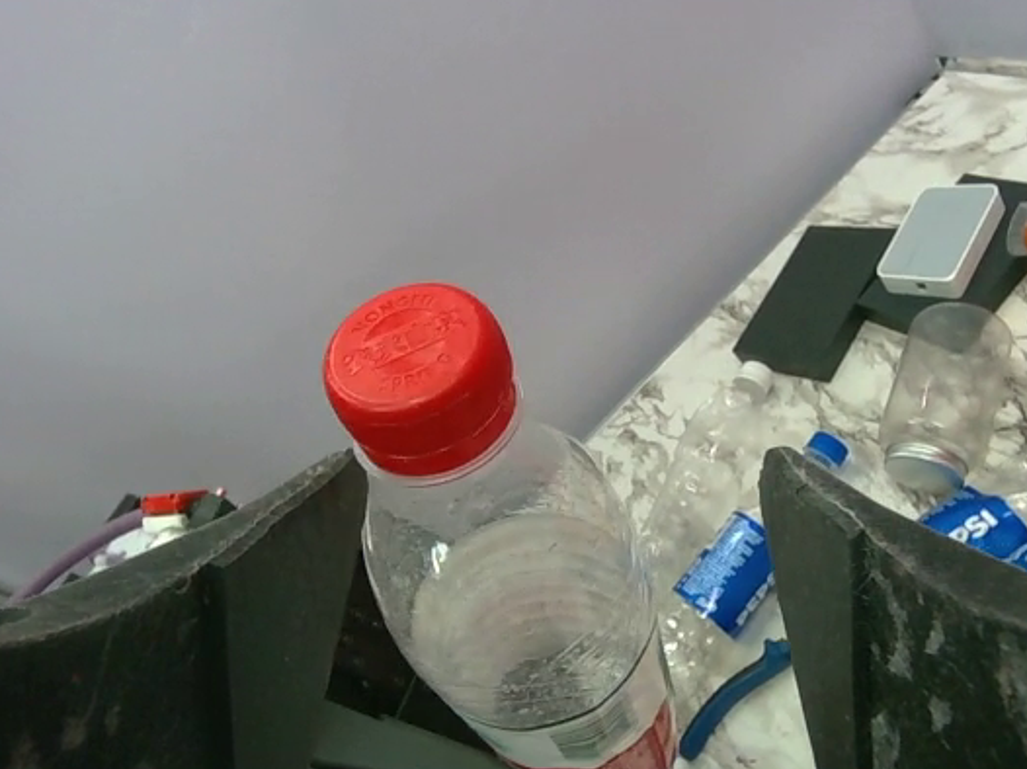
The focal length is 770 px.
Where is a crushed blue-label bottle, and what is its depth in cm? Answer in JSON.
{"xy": [729, 580], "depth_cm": 55.1}
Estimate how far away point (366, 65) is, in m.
0.630
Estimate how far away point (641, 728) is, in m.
0.208
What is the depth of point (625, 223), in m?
0.792
